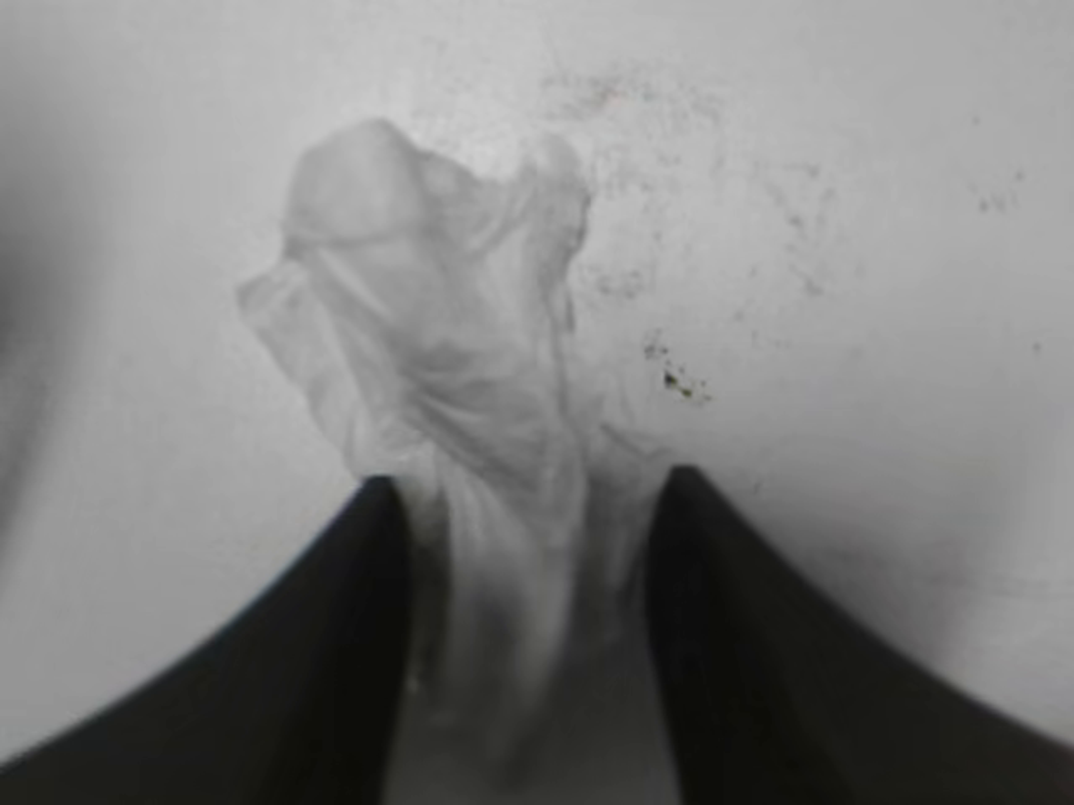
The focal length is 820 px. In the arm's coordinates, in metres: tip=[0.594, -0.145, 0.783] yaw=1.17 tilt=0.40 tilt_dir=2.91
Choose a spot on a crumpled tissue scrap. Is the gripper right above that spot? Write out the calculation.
Crumpled tissue scrap: at (447, 418)
Going straight down, the gripper lands at: (532, 544)
Gap right in the image ~ -0.010 m
Gap up in the image ~ 0.020 m
Image right, in the arm's axes = (cos(yaw), sin(yaw)) = (cos(1.17), sin(1.17)) = (0.390, 0.921)
Image up, in the arm's axes = (-sin(yaw), cos(yaw)) = (-0.921, 0.390)
Move = gap right * image right + gap up * image up = -0.010 * (0.390, 0.921) + 0.020 * (-0.921, 0.390) = (-0.022, -0.001) m
Goal = tip + move = (0.594, -0.145) + (-0.022, -0.001) = (0.572, -0.146) m
Length of the move = sqrt((-0.022)**2 + (-0.001)**2) = 0.022 m
Lined up (within 0.02 m)? 0.022 >= 0.02, so no
